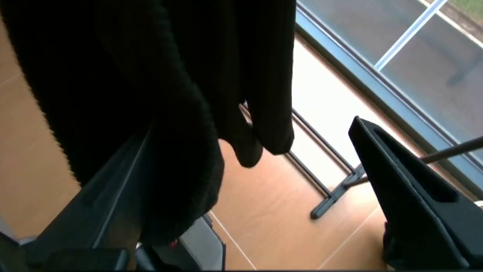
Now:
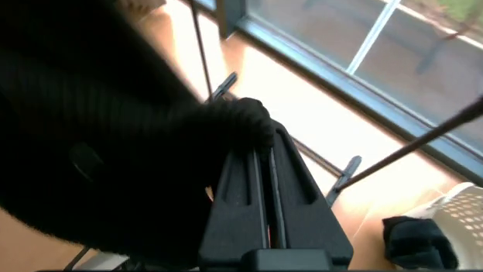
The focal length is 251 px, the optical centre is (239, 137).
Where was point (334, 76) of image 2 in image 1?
[363, 73]
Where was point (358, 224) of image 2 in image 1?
[358, 224]
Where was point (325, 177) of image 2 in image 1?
[335, 173]
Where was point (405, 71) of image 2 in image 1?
[439, 80]
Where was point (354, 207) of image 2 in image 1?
[359, 206]
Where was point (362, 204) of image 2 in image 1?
[367, 205]
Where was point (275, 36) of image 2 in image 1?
[309, 22]
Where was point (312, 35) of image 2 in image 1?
[348, 27]
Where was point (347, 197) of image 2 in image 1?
[354, 195]
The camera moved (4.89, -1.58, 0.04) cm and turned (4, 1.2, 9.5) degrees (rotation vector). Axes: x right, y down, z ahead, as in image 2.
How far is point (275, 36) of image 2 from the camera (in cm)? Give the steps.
Same point in image 1: (309, 22)
Lens distortion: small
Corrected for the turn = (309, 22) rotated by (-4, -1.2, -9.5) degrees = (284, 34)
Shift in x = 284 - 275 = 9 px, too small to triangulate
Depth ≈ 139.4 cm
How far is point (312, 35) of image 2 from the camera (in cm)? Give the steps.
Same point in image 1: (348, 27)
Lens distortion: small
Corrected for the turn = (348, 27) rotated by (-4, -1.2, -9.5) degrees = (321, 33)
Shift in x = 321 - 312 = 9 px, too small to triangulate
Depth ≈ 126.1 cm
